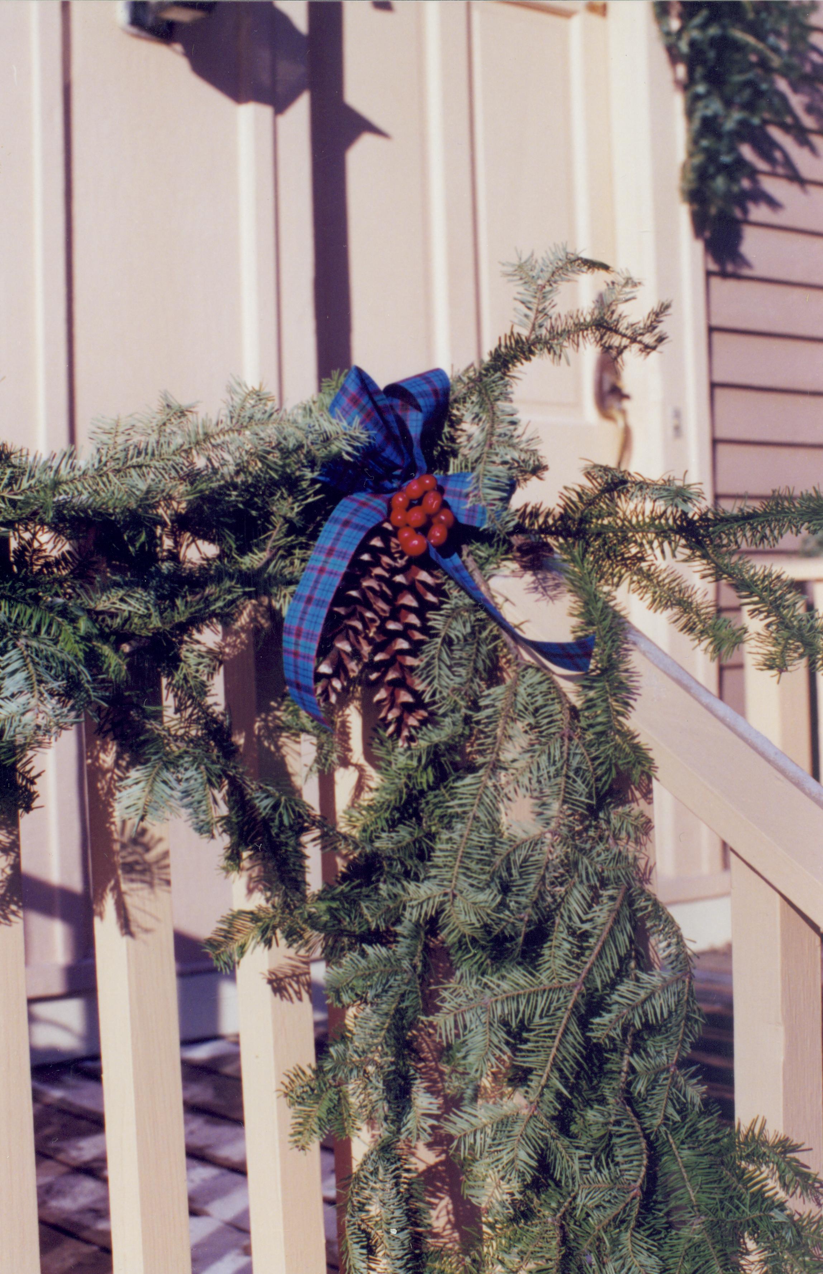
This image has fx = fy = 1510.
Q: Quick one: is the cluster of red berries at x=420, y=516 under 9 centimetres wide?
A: Yes
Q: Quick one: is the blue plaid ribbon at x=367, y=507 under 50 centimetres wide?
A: Yes
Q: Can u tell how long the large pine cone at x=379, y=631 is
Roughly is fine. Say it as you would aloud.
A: Fourteen centimetres
